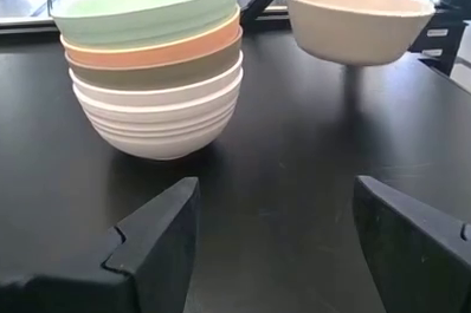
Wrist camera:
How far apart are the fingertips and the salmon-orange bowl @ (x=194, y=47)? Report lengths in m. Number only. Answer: 0.203
